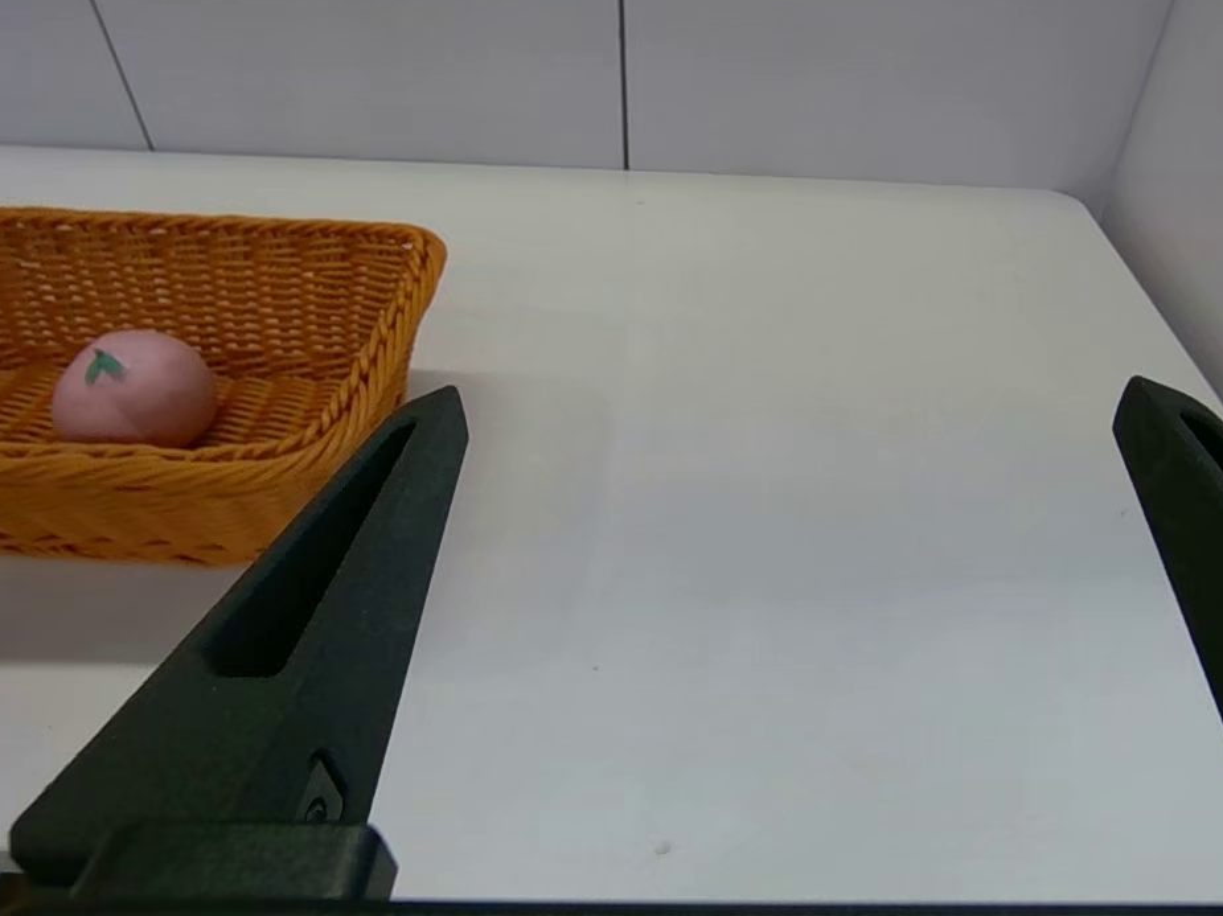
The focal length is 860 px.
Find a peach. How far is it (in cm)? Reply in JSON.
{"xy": [135, 387], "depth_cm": 37.6}
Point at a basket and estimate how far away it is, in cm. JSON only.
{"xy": [298, 307], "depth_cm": 42.9}
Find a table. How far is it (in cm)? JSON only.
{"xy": [788, 520], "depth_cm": 39.1}
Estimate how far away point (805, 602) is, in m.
0.358
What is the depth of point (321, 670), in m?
0.078
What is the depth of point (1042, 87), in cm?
58.8
